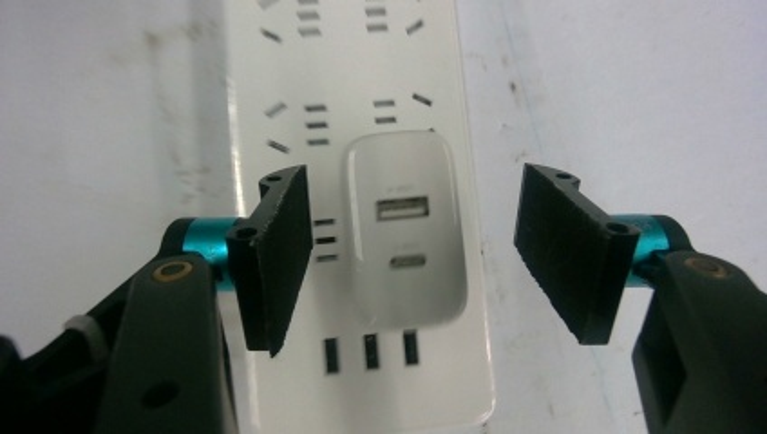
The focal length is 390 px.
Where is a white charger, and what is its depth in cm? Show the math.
Position in the image: (406, 225)
Edges: (399, 133), (412, 328)
Size in the image = √((412 - 399)² + (328 - 133)²) = 195 px
Actual size ≈ 6.9 cm
Distance = focal length · actual size / size in the image = 390 · 6.9 / 195 = 13.8 cm
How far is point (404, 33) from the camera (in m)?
0.15
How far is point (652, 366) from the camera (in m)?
0.07
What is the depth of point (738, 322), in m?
0.06
